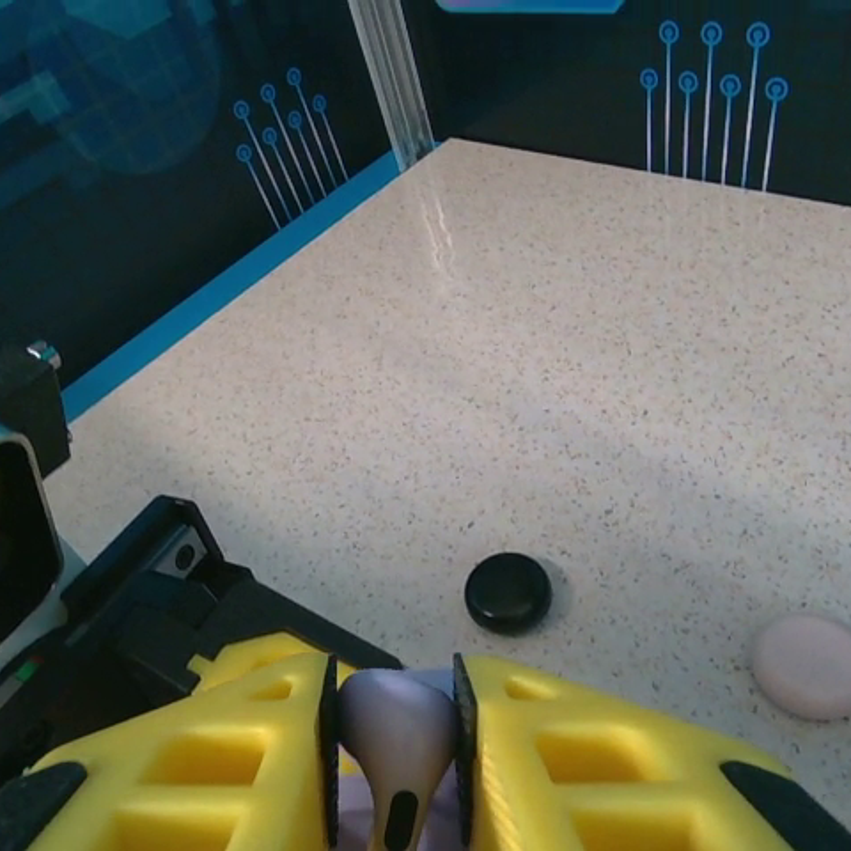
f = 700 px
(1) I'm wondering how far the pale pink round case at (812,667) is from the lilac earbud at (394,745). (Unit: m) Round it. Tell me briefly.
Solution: About 0.31 m.
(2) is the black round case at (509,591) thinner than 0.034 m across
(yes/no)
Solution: no
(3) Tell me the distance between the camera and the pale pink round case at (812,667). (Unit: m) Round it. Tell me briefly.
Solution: Roughly 0.32 m from the viewpoint.
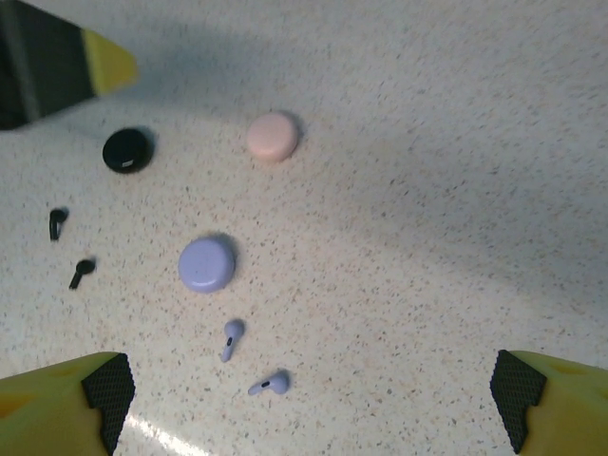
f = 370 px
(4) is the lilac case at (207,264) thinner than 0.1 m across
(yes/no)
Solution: yes
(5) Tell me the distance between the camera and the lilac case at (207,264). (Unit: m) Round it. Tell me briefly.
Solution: Roughly 0.32 m from the viewpoint.
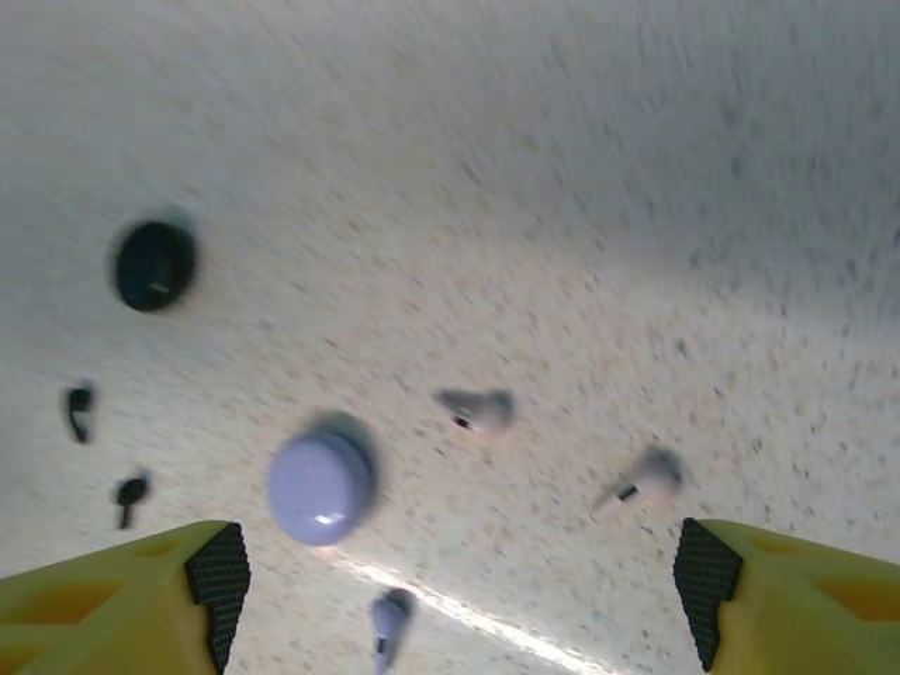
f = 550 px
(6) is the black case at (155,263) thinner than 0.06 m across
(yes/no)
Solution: yes
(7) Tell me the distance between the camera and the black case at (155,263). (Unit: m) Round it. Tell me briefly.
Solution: Roughly 0.28 m from the viewpoint.
